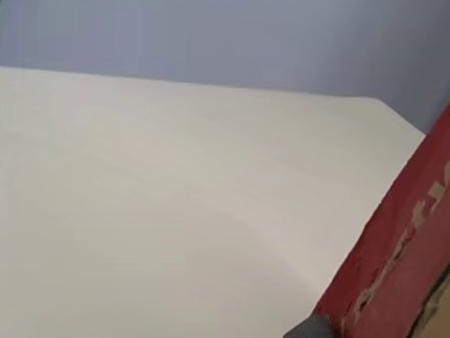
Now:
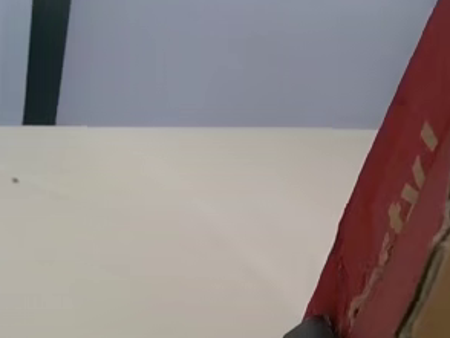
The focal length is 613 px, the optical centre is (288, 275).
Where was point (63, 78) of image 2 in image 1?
[0, 16]
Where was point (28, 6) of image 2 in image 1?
out of view
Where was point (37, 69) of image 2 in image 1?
out of view
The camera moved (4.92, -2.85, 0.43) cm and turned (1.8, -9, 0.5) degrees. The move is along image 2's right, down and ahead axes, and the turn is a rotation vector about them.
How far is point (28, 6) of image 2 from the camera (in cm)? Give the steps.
In image 1: out of view, so can't triangulate
Estimated depth ≈ 59.7 cm
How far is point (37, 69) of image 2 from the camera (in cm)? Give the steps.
In image 1: out of view, so can't triangulate
Estimated depth ≈ 64.2 cm
